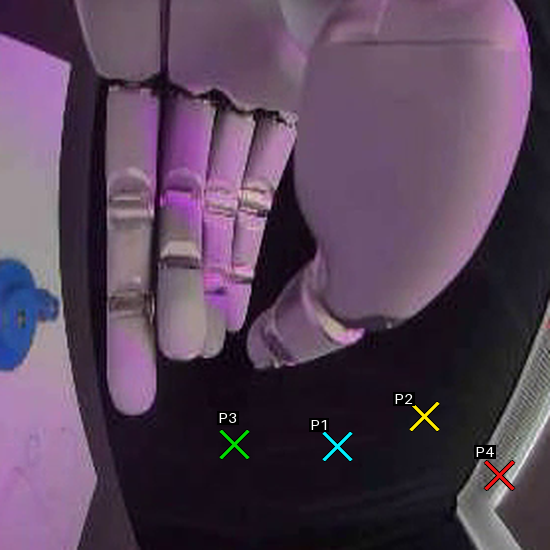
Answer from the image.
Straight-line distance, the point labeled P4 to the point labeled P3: 52.7 inches.
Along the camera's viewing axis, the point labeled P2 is 33.2 inches out.
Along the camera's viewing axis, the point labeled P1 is 31.2 inches out.
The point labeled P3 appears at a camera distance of 28.0 inches.
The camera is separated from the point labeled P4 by 36.6 inches.
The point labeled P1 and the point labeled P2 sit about 13.8 inches from each other.
